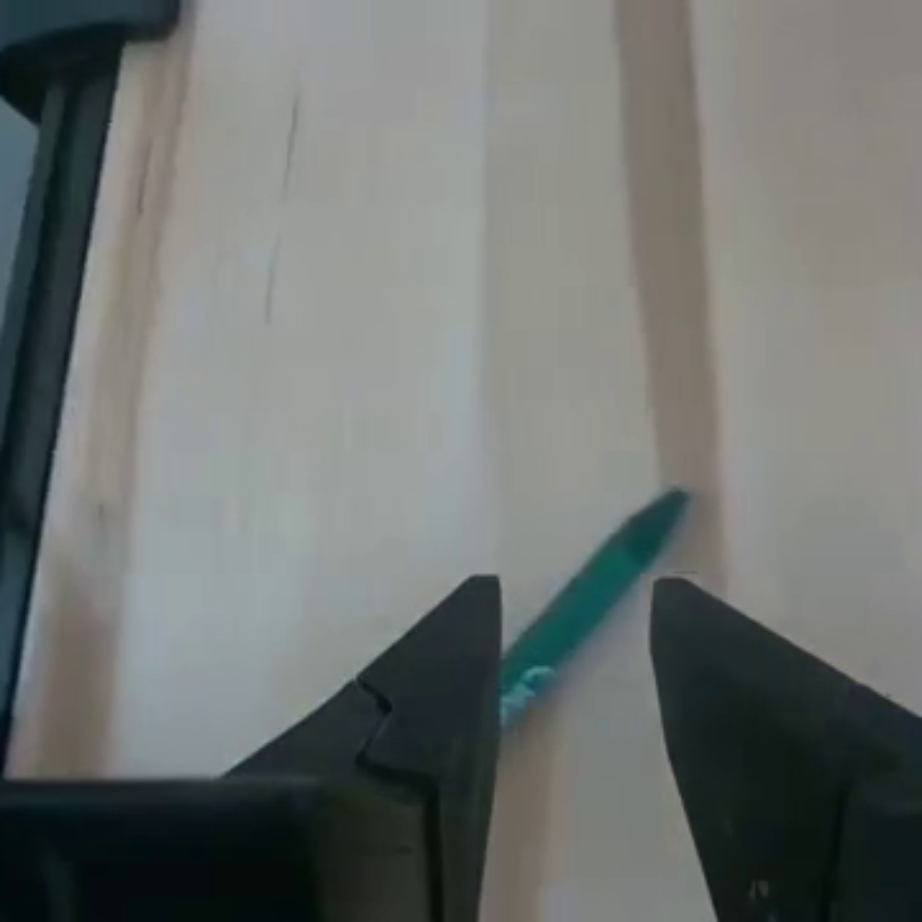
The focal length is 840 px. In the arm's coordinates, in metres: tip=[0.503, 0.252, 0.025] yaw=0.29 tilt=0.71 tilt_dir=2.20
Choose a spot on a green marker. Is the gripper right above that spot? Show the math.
Green marker: at (539, 654)
Spot straight below the gripper: (611, 631)
Gap right in the image ≈ -0.012 m
Gap up in the image ≈ -0.003 m
Image right, in the arm's axes = (cos(yaw), sin(yaw)) = (cos(0.29), sin(0.29)) = (0.958, 0.286)
Image up, in the arm's axes = (-sin(yaw), cos(yaw)) = (-0.286, 0.958)
Move = gap right * image right + gap up * image up = -0.012 * (0.958, 0.286) + (-0.003) * (-0.286, 0.958) = (-0.011, -0.006) m
Target = tip + move = (0.503, 0.252) + (-0.011, -0.006) = (0.492, 0.246) m
Length of the move = sqrt((-0.011)^2 + (-0.006)^2) = 0.013 m
Lined up (within 0.02 m)? 0.013 < 0.02, so yes
